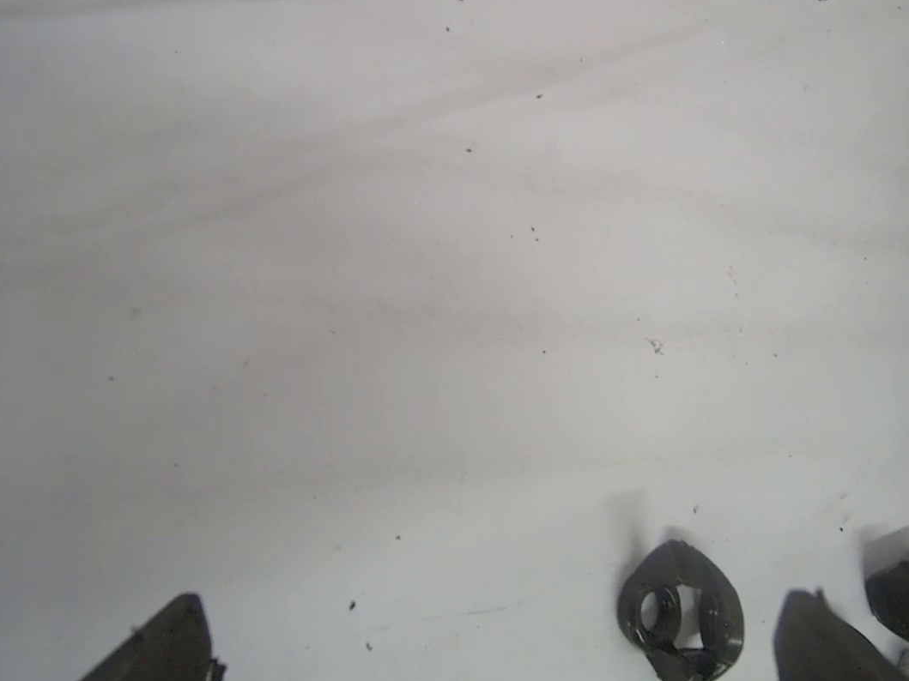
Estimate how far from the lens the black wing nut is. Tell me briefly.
Around 17.8 cm.
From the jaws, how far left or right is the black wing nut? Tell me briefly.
Best guess: 5.7 cm to the right.
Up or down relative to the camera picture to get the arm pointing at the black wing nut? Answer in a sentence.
Go down.
